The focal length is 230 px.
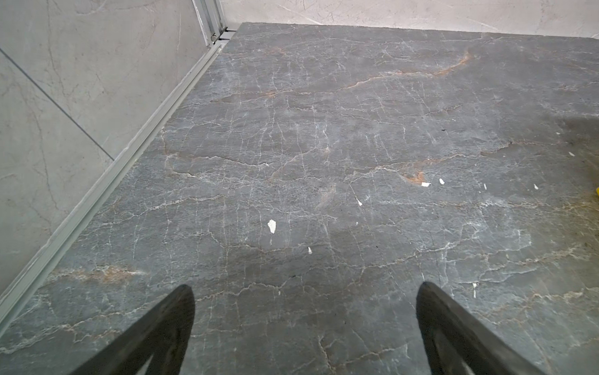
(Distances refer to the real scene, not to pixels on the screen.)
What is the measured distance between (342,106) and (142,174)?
20.8cm

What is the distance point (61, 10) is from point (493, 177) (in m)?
0.419

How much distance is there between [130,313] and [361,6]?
43.1 centimetres

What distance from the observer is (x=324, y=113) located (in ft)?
0.794

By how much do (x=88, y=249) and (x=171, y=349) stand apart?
0.145 m

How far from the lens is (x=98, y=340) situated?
14.7 centimetres

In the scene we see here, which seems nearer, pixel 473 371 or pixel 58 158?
pixel 473 371

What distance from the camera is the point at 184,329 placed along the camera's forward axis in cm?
9.5

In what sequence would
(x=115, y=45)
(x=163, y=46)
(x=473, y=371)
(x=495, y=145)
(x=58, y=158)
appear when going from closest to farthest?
(x=473, y=371), (x=495, y=145), (x=58, y=158), (x=115, y=45), (x=163, y=46)

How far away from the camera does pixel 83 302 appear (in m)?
0.159

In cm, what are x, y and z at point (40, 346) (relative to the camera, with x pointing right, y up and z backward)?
(-15.7, -8.9, -14.8)

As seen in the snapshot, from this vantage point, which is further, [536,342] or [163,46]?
[163,46]

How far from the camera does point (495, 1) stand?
0.293 meters

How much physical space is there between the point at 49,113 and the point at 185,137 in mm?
122

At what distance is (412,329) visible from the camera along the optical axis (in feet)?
0.449

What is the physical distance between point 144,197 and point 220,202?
6.8 cm

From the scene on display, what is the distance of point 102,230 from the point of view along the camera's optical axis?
187 mm

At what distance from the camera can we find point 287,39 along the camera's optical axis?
0.344 metres

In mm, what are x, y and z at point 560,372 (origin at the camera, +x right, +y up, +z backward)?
(139, -91, -122)

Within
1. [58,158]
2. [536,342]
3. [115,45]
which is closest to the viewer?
[536,342]

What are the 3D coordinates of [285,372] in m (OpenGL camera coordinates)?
(-0.008, -0.095, -0.132)

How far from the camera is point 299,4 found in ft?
1.166

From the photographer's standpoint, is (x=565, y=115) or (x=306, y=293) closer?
(x=306, y=293)
